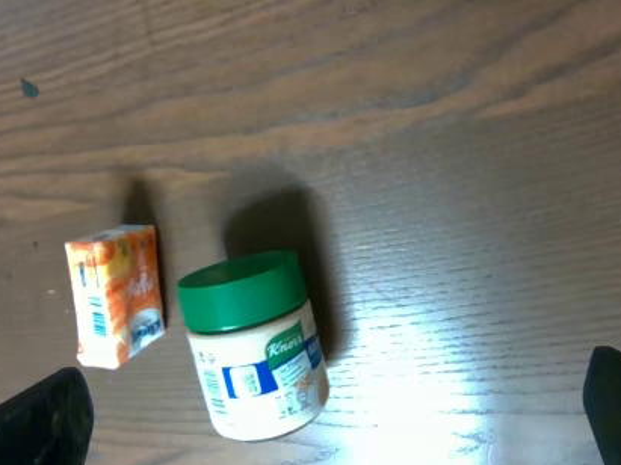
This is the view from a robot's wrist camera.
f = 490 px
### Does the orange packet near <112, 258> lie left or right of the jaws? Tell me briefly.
To reach the orange packet near <112, 258>, the hand has to go left.

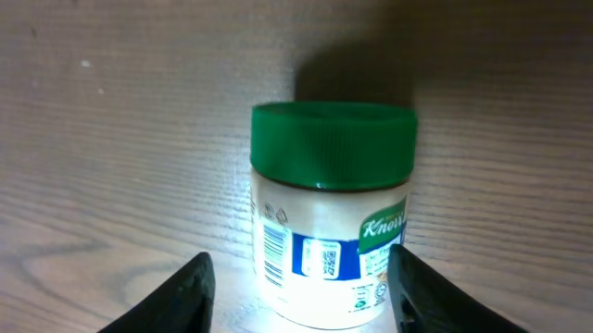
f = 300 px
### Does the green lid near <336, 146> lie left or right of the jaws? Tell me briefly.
To reach the green lid near <336, 146>, the hand has to go right.

